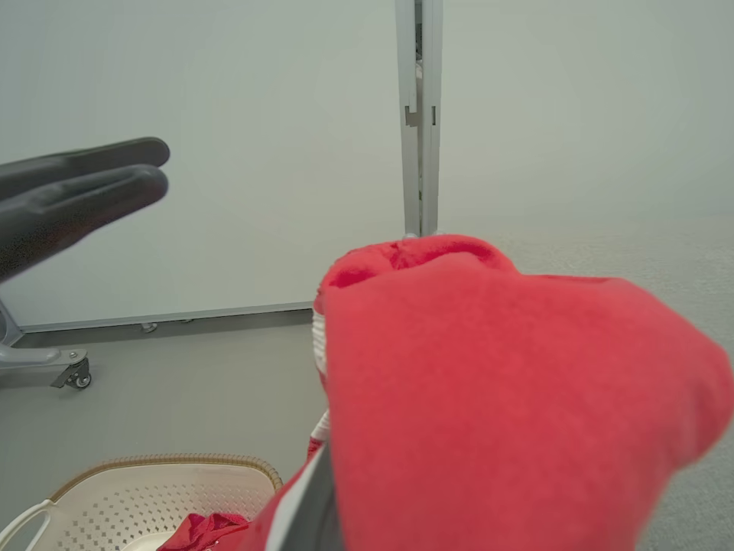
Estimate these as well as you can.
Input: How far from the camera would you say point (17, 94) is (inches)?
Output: About 27.4 in.
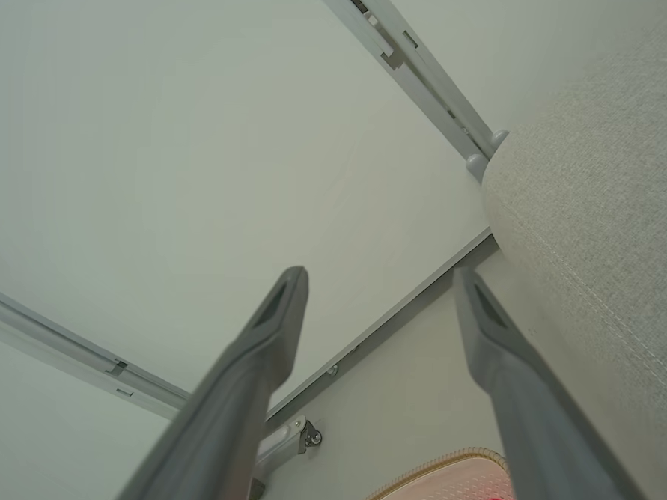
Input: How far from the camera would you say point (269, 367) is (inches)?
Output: About 3.3 in.
